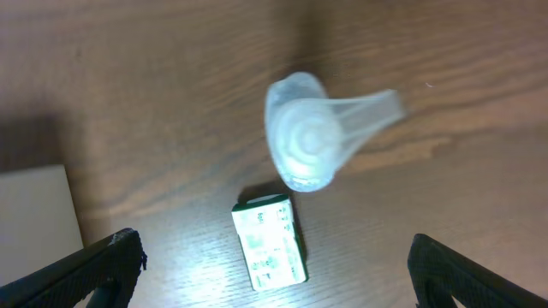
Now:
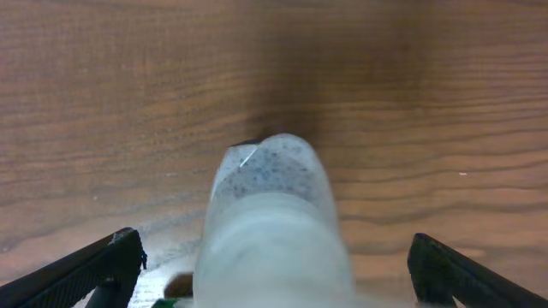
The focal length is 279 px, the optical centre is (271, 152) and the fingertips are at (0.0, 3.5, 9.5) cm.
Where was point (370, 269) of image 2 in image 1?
[371, 163]
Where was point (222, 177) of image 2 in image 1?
[270, 102]
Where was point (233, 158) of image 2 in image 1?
[272, 90]
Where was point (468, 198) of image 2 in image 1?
[436, 102]
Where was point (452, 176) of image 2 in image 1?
[422, 88]
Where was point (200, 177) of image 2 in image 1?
[247, 121]
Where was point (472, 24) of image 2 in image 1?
out of view
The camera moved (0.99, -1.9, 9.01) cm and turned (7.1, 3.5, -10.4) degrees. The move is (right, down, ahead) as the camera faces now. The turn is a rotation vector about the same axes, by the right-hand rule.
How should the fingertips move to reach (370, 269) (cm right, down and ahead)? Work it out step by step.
Same point in image 1: (371, 163)
Lens distortion: small
Without the rotation = (371, 163) rotated by (-7.1, -3.5, 10.4) degrees = (347, 214)
Parallax in y = 214 - 269 = -55 px
Pixels from centre = 214 - 152 = 62 px
Depth = (focal length * move down - pixels from centre * move ahead) / parallax = (279 * (-1.9) - 62 * 9.01) / (-55) = (-530.1 - 558.62) / (-55) = -1088.72 / (-55) = 19.8 cm
Right of the camera = (x - centre x) * depth / focal length = (370 - 271) * 19.8 / 279 = 7.0 cm
Down from the camera = (y - centre y) * depth / focal length = (269 - 152) * 19.8 / 279 = 8.3 cm
Offset = (right, down, depth) - fingertips = (7.0, 8.3, 19.8) - (0.0, 3.5, 9.5) = (7.0, 4.8, 10.3) cm
Is that point where the fingertips would close? no
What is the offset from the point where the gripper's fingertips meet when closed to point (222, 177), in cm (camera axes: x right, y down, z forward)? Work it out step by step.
Same point in image 1: (270, 102)
Lens distortion: small
Without the rotation = (270, 102) rotated by (-7.1, -3.5, 10.4) degrees = (259, 136)
Parallax in y = 136 - 177 = -41 px
Pixels from centre = 136 - 152 = -16 px
Depth = (focal length * move down - pixels from centre * move ahead) / parallax = (279 * (-1.9) - (-16) * 9.01) / (-41) = (-530.1 - (-144.16)) / (-41) = -385.94 / (-41) = 9.4 cm
Right of the camera = (x - centre x) * depth / focal length = (222 - 271) * 9.4 / 279 = -1.7 cm
Down from the camera = (y - centre y) * depth / focal length = (177 - 152) * 9.4 / 279 = 0.8 cm
Offset = (right, down, depth) - fingertips = (-1.7, 0.8, 9.4) - (0.0, 3.5, 9.5) = (-1.7, -2.7, -0.1) cm
Is that point where the fingertips would close? no
